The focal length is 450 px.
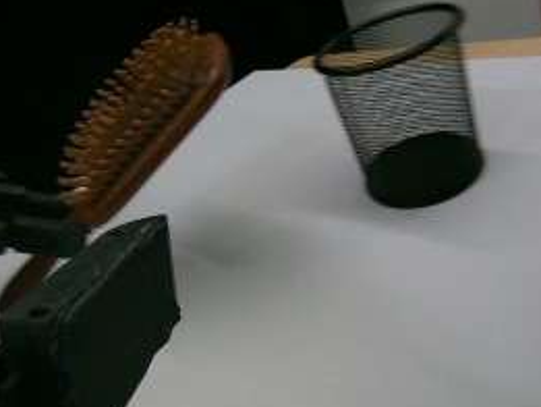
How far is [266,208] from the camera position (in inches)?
13.71

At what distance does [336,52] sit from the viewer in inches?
11.11

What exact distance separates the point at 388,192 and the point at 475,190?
0.05 metres

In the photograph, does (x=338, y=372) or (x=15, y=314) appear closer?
(x=15, y=314)

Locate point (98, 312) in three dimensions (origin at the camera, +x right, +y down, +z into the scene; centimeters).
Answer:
(-2.6, 1.7, 7.2)

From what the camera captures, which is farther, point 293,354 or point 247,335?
point 247,335

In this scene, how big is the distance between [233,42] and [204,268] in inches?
54.18

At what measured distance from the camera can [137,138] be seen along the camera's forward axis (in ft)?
0.89

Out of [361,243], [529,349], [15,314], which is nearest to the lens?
[15,314]

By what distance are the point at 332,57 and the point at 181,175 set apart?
0.24 meters

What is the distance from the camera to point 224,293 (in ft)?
0.93

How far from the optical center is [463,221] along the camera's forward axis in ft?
0.81

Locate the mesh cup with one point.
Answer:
(407, 106)

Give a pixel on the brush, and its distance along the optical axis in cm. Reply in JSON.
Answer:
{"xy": [144, 113], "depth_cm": 27.6}

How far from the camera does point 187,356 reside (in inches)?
9.99

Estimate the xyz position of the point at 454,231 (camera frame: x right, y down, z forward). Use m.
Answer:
(0.104, 0.016, 0.243)

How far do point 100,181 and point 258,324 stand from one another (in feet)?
0.40

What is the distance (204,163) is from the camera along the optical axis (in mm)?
474

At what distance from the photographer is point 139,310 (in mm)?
84
